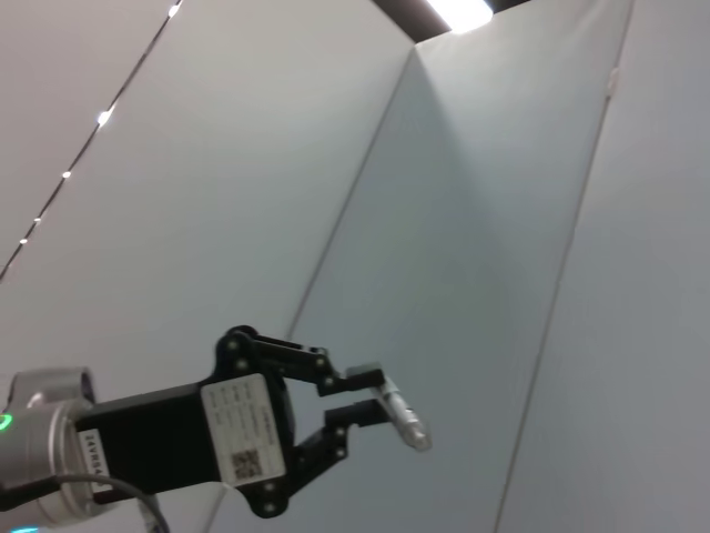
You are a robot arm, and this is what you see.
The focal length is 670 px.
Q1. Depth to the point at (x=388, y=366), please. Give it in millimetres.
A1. 797

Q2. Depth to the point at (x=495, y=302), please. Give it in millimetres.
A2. 737

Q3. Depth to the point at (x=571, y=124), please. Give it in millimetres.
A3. 799

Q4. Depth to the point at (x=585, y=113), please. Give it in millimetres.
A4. 792

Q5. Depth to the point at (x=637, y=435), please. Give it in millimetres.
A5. 547

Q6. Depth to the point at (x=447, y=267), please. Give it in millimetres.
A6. 822

